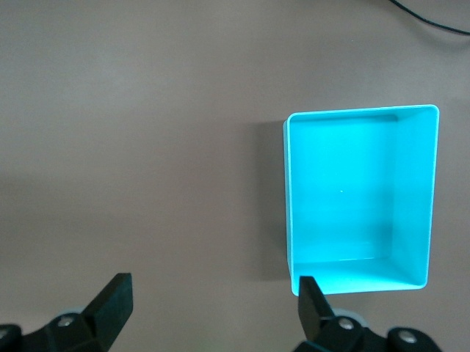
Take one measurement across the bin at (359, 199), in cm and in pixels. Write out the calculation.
Physical size ≈ 25.1 cm
Edges: (287, 202), (433, 198)
Size in the image = √((433 − 287)² + (202 − 198)²) = 146 px
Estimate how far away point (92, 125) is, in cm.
54.8
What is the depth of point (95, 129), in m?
0.549
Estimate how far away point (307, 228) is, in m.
0.587
